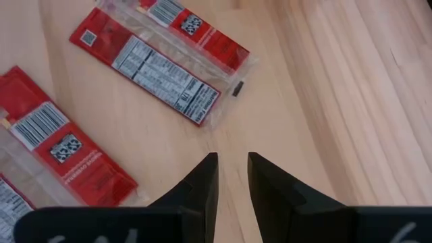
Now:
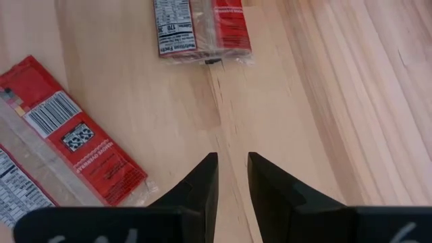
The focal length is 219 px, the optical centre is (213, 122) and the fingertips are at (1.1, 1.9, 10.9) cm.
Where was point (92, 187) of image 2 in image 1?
[81, 199]
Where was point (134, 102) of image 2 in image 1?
[123, 111]
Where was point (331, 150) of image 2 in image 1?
[324, 152]
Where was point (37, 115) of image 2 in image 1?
[23, 127]
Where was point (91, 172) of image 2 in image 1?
[80, 183]
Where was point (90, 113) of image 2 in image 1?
[79, 124]
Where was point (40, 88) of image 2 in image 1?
[27, 99]
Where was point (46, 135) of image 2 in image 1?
[33, 147]
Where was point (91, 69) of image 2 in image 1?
[79, 79]
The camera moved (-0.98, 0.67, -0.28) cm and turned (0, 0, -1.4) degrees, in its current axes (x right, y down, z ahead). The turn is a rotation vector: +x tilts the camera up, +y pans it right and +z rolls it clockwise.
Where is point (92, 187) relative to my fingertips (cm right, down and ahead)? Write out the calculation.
Match in image 1: (81, 199)
Lens distortion: small
With the camera's turn undone = (81, 199) rotated by (0, 0, 1.4) degrees = (79, 196)
Disparity in x = 79 - 92 = -13 px
Pixels from centre = 79 - 213 = -134 px
Depth = (focal length * move right - pixels from centre * move ahead) / disparity = (219 * (-0.98) - (-134) * (-0.28)) / (-13) = (-214.62 - 37.52) / (-13) = -252.14 / (-13) = 19.4 cm
Right of the camera = (x - centre x) * depth / focal length = (92 - 213) * 19.4 / 219 = -10.7 cm
Down from the camera = (y - centre y) * depth / focal length = (187 - 122) * 19.4 / 219 = 5.8 cm
Offset = (right, down, depth) - fingertips = (-10.7, 5.8, 19.4) - (1.1, 1.9, 10.9) = (-11.8, 3.9, 8.5) cm
Is that point where the fingertips would close? no
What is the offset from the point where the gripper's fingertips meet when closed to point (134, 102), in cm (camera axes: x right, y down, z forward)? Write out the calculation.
Match in image 1: (123, 111)
Lens distortion: small
With the camera's turn undone = (123, 111) rotated by (0, 0, 1.4) degrees = (123, 109)
Disparity in x = 123 - 134 = -11 px
Pixels from centre = 123 - 213 = -90 px
Depth = (focal length * move right - pixels from centre * move ahead) / disparity = (219 * (-0.98) - (-90) * (-0.28)) / (-11) = (-214.62 - 25.2) / (-11) = -239.82 / (-11) = 21.8 cm
Right of the camera = (x - centre x) * depth / focal length = (134 - 213) * 21.8 / 219 = -7.9 cm
Down from the camera = (y - centre y) * depth / focal length = (102 - 122) * 21.8 / 219 = -2.0 cm
Offset = (right, down, depth) - fingertips = (-7.9, -2.0, 21.8) - (1.1, 1.9, 10.9) = (-9.0, -3.9, 10.9) cm
Is that point where the fingertips would close? no
